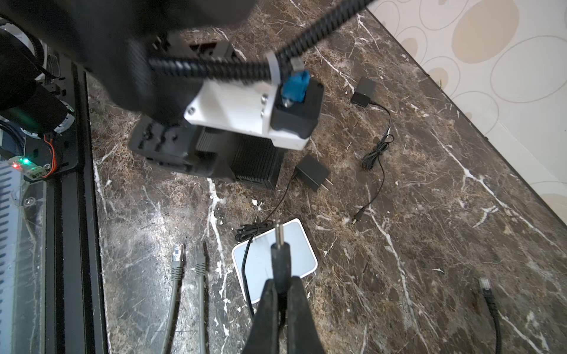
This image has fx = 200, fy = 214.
In camera coordinates, pixel (357, 218) has a depth of 316 millimeters.
The z-distance from the camera to pixel (104, 143) is 337 millimeters.
From pixel (133, 256) to pixel (104, 143) it is 195 millimeters.
The Euclidean distance from pixel (93, 294) to pixel (77, 322) measures 28 millimeters.
Measured from the camera, pixel (270, 133) is 135 millimeters away.
Pixel (482, 305) lies at roughly 288 millimeters from the camera.
The depth of pixel (77, 322) is 240 millimeters.
